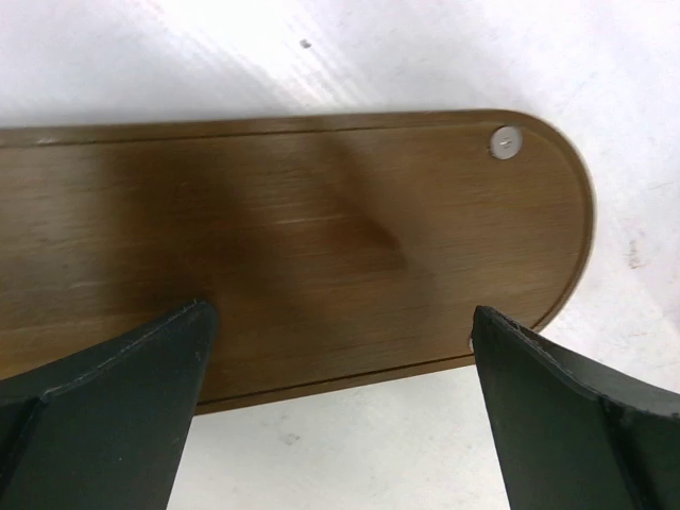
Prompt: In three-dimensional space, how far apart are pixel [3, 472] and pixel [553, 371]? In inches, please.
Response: 3.6 inches

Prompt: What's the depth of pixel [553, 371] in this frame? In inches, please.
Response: 3.4 inches

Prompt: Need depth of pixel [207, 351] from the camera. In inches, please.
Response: 5.7 inches

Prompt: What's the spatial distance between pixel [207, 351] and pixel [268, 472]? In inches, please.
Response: 3.9 inches

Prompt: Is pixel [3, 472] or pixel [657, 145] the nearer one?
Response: pixel [3, 472]

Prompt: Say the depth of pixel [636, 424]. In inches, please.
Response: 2.3 inches

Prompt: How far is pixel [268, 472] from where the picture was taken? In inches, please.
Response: 8.4 inches

